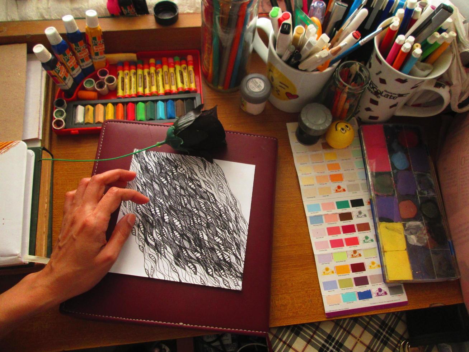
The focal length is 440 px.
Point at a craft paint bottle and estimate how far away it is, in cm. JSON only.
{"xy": [78, 45], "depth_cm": 63.5}
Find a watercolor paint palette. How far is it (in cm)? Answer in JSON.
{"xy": [406, 206], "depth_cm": 62.8}
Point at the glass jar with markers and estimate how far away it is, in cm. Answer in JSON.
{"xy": [345, 89], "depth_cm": 60.3}
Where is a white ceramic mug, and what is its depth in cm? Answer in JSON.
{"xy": [399, 88], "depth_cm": 58.8}
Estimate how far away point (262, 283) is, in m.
0.57
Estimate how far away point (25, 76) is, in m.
0.64
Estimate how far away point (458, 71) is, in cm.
57.8
